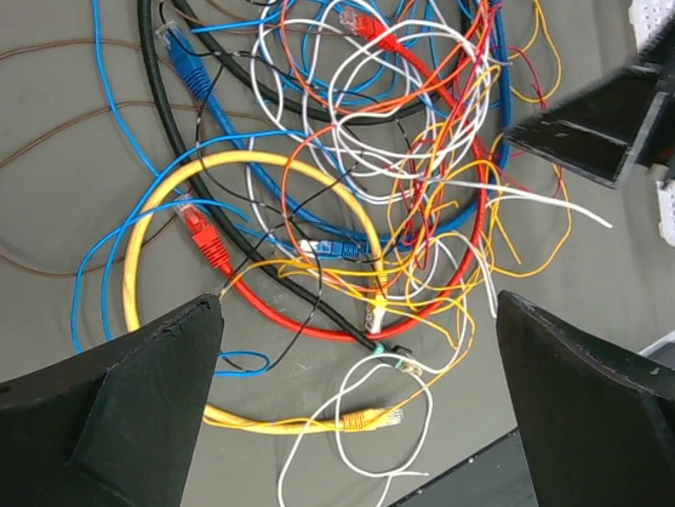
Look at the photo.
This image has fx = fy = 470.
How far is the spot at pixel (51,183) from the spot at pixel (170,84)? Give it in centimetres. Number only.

8.2

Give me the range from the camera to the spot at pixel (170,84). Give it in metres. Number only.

0.267

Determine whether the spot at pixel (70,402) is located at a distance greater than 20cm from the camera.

No

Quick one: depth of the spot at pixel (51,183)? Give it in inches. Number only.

9.5

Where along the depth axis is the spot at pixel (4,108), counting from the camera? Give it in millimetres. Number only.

231

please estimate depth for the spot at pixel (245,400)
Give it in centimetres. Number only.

29.0

